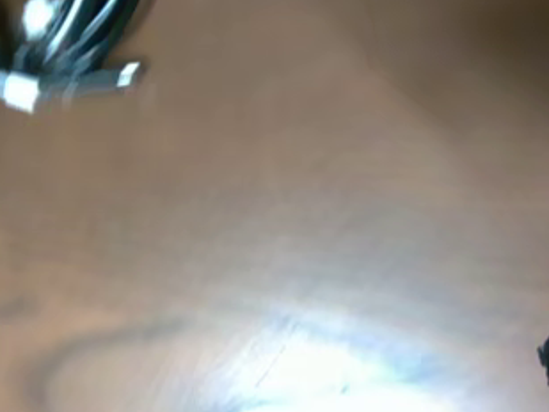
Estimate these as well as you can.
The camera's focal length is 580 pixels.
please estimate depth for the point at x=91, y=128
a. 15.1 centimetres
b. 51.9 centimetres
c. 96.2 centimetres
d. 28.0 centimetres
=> d
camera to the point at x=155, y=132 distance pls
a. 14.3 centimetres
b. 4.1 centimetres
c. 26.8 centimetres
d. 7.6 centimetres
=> c
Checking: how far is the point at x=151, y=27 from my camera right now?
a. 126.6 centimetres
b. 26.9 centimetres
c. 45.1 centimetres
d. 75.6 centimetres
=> b
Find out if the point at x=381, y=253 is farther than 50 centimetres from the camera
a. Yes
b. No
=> b
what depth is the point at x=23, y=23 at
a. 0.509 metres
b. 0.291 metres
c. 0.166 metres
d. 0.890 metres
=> b
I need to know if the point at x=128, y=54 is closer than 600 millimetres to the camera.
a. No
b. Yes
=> b
